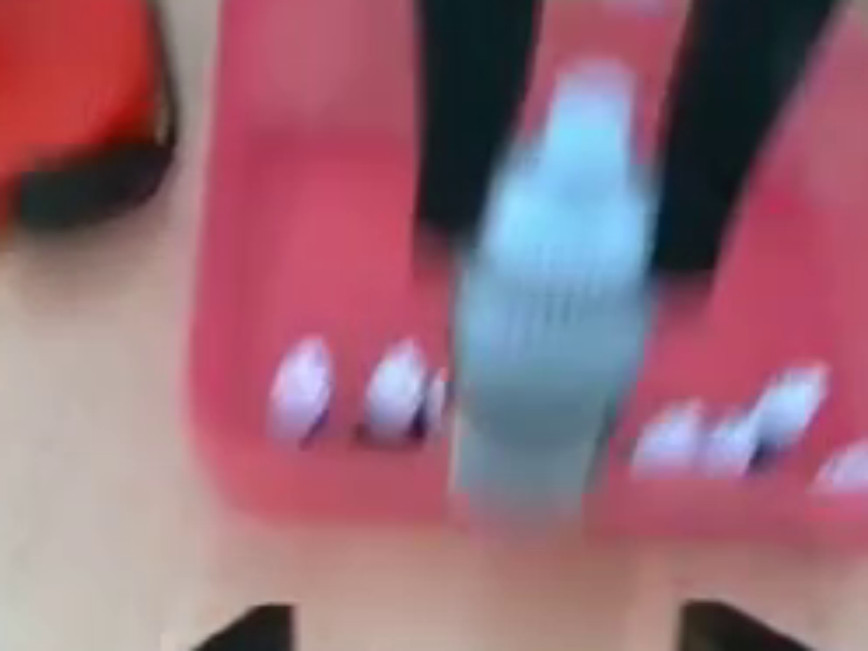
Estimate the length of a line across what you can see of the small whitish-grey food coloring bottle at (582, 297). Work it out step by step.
Physical size ≈ 1.5 cm
Edge pixels: (461, 281), (648, 307)
Apparent size = sqrt((648 - 461)^2 + (307 - 281)^2) = 189 px
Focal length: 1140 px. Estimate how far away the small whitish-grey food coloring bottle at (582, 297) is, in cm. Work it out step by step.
Depth = focal length * physical size / apparent size = 1140 * 1.5 / 189 = 9.0 cm
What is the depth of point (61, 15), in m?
0.408
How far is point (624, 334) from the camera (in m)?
0.090
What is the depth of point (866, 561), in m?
0.391
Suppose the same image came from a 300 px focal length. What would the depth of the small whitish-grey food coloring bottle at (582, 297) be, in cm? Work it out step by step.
Depth = focal length * physical size / apparent size = 300 * 1.5 / 189 = 2.4 cm
